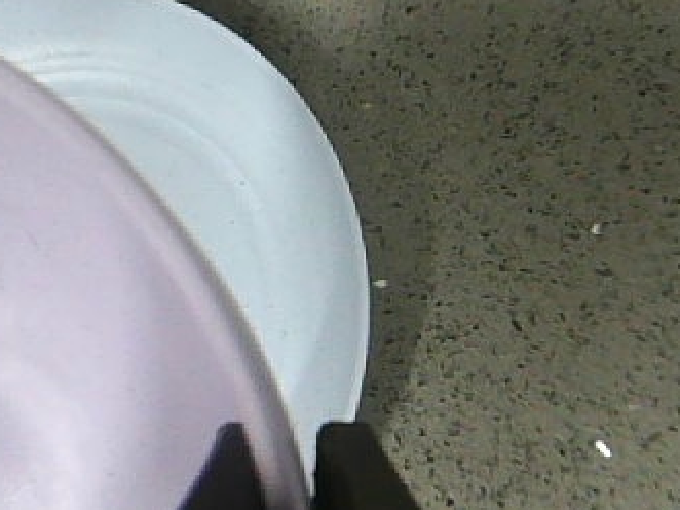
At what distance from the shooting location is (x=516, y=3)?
33.2 cm

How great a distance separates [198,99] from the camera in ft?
1.083

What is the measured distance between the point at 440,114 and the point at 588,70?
0.047 metres

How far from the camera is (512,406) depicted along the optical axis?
11.89 inches

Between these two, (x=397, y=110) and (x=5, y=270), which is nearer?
(x=5, y=270)

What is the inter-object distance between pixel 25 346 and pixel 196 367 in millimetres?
31

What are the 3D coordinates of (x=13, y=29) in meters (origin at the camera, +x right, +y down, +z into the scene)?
(-0.112, -0.077, 0.345)

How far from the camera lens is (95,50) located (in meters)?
0.342

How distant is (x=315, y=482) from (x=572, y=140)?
0.766 ft

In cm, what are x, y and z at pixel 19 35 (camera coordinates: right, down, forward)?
(-11.0, -7.5, 34.5)

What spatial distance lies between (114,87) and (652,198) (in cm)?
17.8

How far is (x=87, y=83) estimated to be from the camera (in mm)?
345

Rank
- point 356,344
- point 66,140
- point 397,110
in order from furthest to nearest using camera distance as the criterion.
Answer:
point 397,110 > point 356,344 > point 66,140

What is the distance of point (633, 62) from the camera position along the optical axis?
12.58 inches

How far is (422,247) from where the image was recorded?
31.8 centimetres

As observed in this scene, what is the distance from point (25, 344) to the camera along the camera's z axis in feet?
0.491

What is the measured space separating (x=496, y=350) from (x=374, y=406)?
4.0 cm

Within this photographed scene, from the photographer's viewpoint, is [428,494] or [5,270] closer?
[5,270]

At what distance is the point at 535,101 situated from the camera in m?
0.323

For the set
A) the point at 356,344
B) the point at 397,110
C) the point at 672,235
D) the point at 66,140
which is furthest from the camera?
the point at 397,110

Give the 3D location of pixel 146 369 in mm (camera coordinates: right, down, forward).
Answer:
(-27, 16, 142)

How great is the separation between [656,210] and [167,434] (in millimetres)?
206

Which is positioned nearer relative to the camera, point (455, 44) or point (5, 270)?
point (5, 270)
